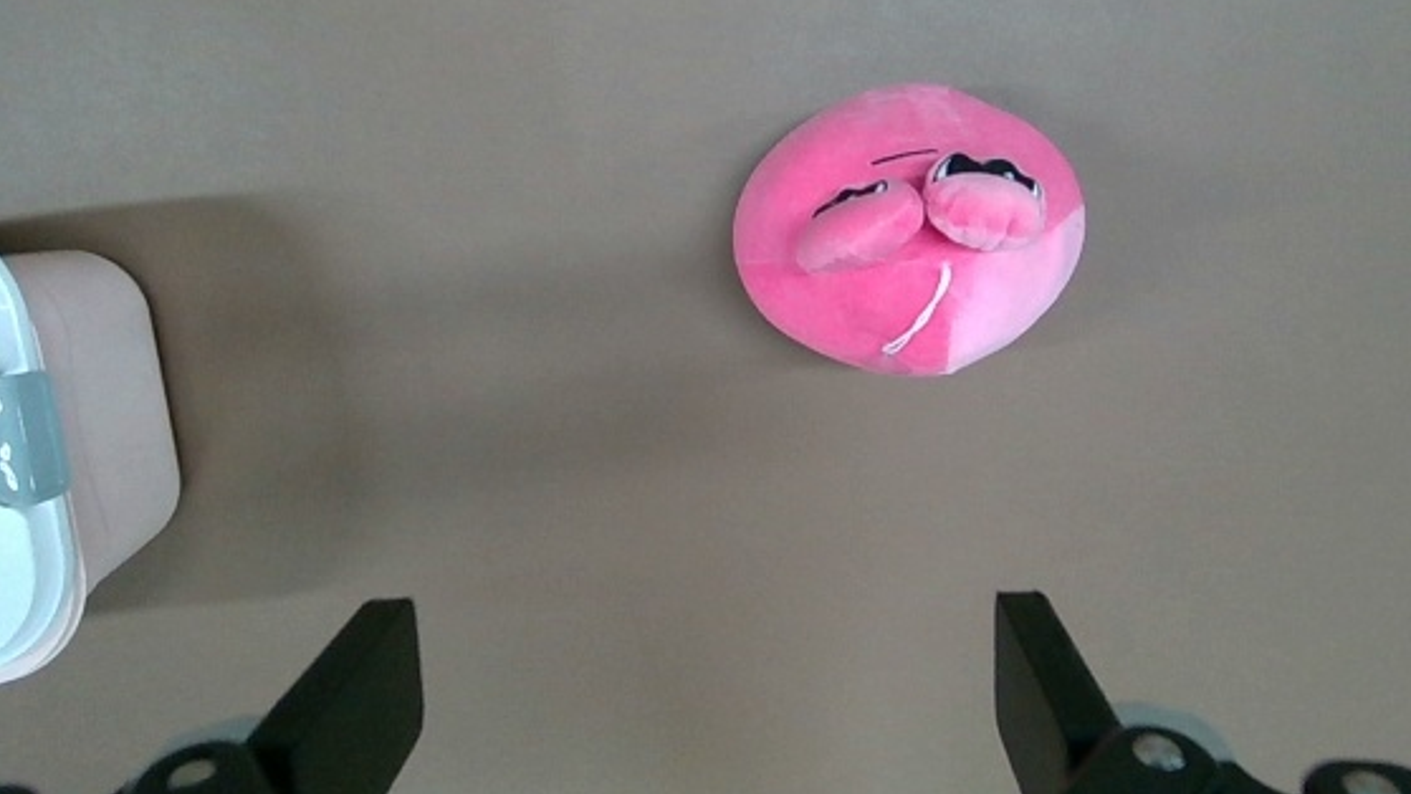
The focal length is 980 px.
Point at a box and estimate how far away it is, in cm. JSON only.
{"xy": [36, 479], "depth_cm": 48.3}
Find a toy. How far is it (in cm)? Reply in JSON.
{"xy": [909, 226], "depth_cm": 43.2}
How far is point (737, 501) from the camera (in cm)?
63.8
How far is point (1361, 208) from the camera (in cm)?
60.1
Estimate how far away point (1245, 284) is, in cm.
61.0
